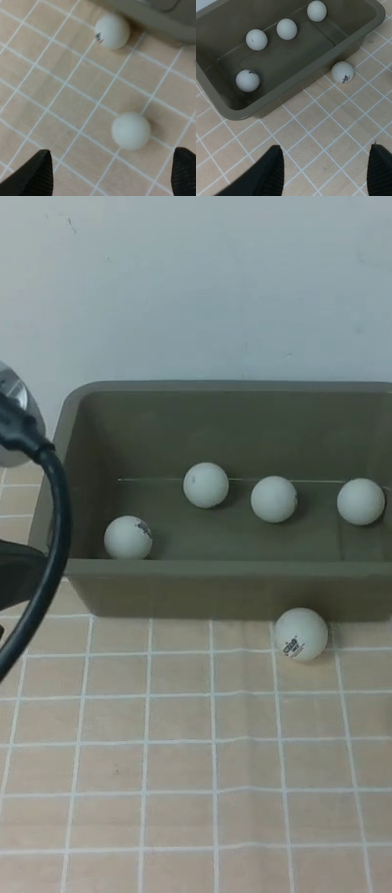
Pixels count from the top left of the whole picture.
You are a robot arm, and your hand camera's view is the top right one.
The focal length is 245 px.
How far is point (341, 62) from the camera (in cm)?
42.9
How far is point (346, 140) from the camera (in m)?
0.403
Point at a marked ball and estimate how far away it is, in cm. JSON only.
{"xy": [342, 72], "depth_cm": 42.0}
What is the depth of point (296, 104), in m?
0.438
